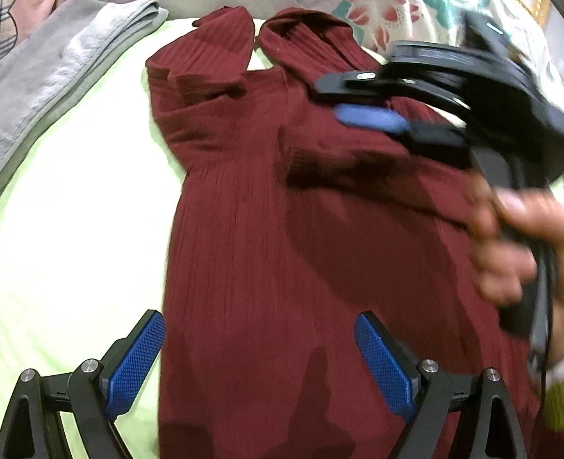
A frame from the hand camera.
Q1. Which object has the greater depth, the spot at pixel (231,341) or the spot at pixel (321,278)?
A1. The spot at pixel (321,278).

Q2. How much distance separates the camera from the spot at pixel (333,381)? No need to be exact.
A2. Roughly 5 inches.

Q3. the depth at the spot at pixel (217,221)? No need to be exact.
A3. Roughly 6 inches.

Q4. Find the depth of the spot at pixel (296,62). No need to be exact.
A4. Roughly 11 inches.

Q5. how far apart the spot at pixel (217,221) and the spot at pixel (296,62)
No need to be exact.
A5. Roughly 9 inches.

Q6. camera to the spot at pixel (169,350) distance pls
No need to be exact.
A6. Roughly 5 inches.

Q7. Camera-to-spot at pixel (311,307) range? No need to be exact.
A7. Roughly 6 inches.

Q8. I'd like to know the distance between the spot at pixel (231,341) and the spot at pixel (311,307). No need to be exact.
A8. Roughly 2 inches.

